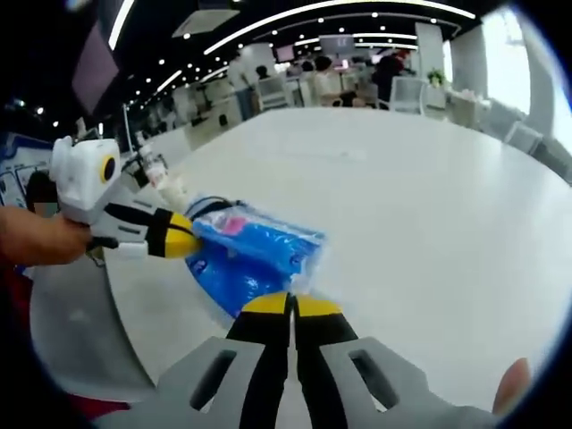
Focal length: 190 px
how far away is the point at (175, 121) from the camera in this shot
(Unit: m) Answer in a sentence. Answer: The distance from the camera to the point at (175, 121) is 4.34 m.
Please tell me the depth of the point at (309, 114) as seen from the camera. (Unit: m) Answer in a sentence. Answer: The range from the camera to the point at (309, 114) is 0.85 m.
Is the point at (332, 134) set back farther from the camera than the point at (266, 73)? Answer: No
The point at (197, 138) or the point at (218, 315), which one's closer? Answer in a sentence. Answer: Of the point at (218, 315) and the point at (197, 138), the camera is closer to the point at (218, 315).
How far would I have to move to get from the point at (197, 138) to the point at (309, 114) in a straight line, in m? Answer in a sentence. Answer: The 3D distance between the point at (197, 138) and the point at (309, 114) comes to 4.23 m.
